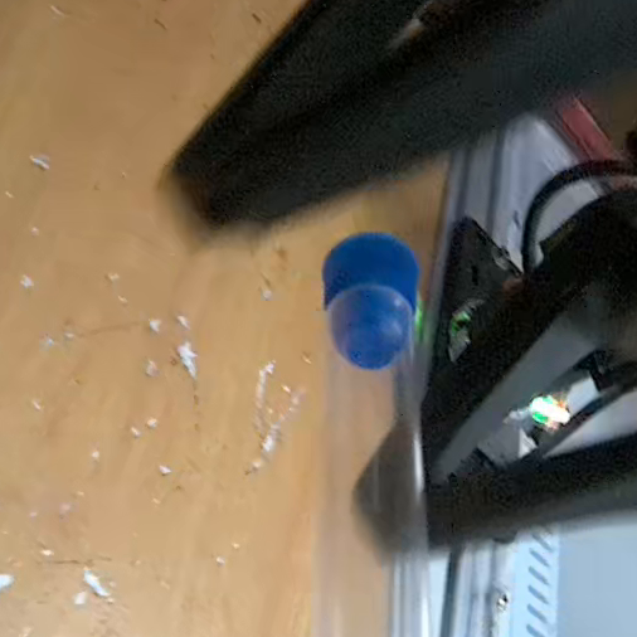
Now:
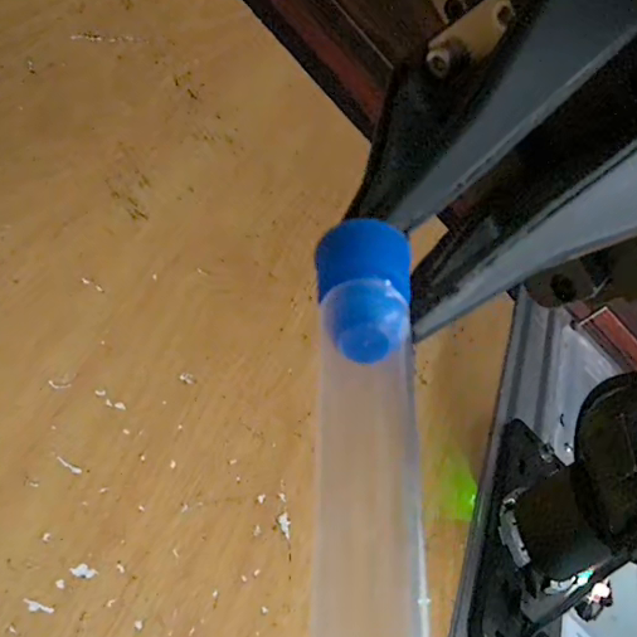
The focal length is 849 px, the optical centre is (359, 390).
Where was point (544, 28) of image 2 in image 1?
moved
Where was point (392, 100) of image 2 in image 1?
moved
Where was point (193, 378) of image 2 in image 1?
[52, 161]
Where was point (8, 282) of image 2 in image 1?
out of view
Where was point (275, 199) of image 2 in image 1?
out of view
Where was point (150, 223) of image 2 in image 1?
out of view
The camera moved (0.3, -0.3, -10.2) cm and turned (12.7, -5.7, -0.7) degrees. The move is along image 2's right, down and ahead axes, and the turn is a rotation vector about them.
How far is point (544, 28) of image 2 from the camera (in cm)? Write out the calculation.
In image 1: it moved, so can't triangulate
Estimated depth: about 16.1 cm
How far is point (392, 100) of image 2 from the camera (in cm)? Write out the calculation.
In image 1: it moved, so can't triangulate
Estimated depth: about 18.4 cm
